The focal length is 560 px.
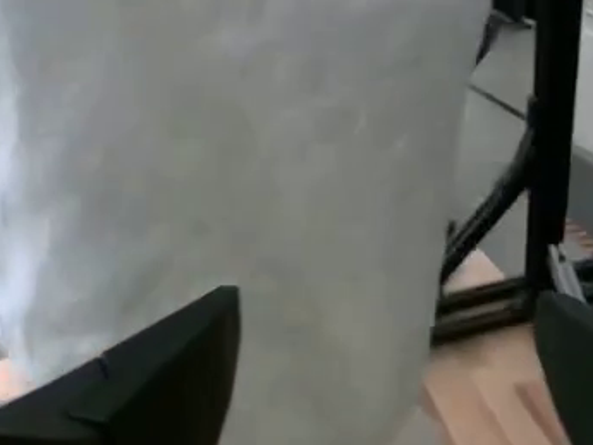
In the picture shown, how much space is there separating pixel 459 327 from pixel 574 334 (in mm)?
665

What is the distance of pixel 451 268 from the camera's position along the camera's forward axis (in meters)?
0.696

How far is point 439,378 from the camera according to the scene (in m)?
0.660

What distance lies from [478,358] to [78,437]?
2.250 ft

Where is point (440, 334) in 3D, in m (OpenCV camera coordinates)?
(0.191, 0.147, 0.718)

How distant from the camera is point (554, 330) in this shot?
0.096 m

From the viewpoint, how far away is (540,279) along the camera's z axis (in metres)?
0.716

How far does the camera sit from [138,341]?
0.273ft

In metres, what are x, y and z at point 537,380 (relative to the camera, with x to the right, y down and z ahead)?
(0.283, 0.186, 0.629)

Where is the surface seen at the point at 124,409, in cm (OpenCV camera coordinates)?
(-1.9, 2.1, 6.4)

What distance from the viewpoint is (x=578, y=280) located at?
68.2cm

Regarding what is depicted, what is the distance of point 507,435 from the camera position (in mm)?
569

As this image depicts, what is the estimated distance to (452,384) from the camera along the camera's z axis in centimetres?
65.0

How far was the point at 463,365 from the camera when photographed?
26.53 inches
